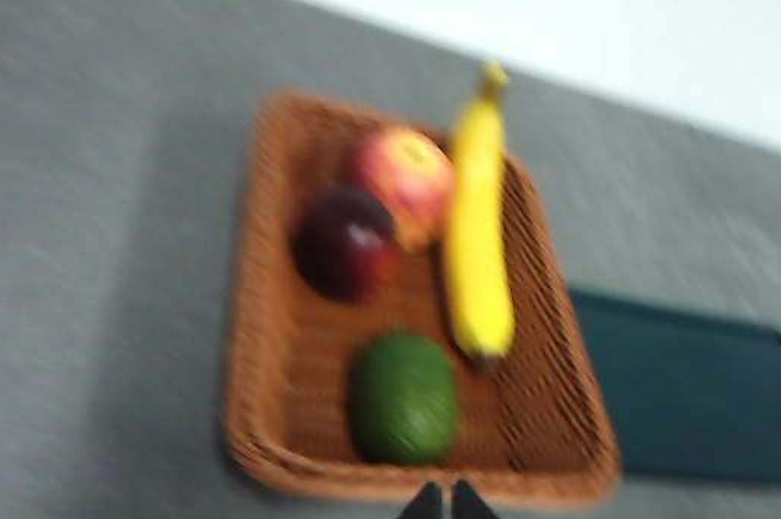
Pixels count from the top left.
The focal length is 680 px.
Suppose the picture is reflected across a vertical line. Would the dark red-purple fruit at pixel [343, 242] then sit to the left or right of the banana? Answer: right
Would it be wrong to say the gripper is to the right of the dark red-purple fruit at pixel [343, 242] in the wrist camera image? Answer: no
With a dark bar growing down from the image's top, would the dark green avocado stay uncovered longer than the dark red-purple fruit at pixel [343, 242]? Answer: yes
